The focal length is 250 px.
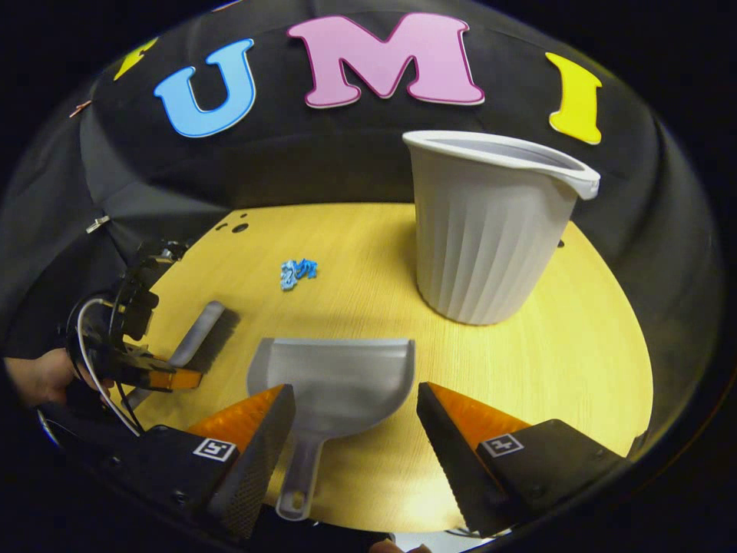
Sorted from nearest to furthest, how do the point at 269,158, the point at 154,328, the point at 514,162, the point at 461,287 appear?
the point at 514,162 < the point at 461,287 < the point at 154,328 < the point at 269,158

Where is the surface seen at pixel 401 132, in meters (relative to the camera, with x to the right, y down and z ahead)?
(0.082, -0.378, 0.479)

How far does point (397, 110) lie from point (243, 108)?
38.8 centimetres

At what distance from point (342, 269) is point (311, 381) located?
0.782 feet

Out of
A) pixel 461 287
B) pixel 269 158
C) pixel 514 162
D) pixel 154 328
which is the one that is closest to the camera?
pixel 514 162

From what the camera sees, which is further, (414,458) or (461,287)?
(461,287)

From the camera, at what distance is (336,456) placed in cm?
19.9

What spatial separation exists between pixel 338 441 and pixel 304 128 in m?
0.697

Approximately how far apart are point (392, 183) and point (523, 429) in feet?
2.068

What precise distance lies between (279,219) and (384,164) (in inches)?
13.50

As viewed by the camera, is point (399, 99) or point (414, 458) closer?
point (414, 458)

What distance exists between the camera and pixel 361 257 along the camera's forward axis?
1.559 ft

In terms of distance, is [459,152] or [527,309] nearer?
[459,152]

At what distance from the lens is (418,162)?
22.4 centimetres

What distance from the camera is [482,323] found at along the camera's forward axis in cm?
31.1

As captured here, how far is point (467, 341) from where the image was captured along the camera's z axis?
0.997ft

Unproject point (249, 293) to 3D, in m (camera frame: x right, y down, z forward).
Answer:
(-0.225, 0.036, 0.426)

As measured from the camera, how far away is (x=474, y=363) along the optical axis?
276 mm

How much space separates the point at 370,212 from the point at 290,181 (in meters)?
0.258

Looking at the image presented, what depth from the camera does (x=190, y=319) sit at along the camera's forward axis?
1.259 ft

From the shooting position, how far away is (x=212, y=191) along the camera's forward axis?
2.195 ft

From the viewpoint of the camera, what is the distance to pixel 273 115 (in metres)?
0.461

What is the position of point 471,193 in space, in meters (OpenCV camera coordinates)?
(0.092, -0.083, 0.194)
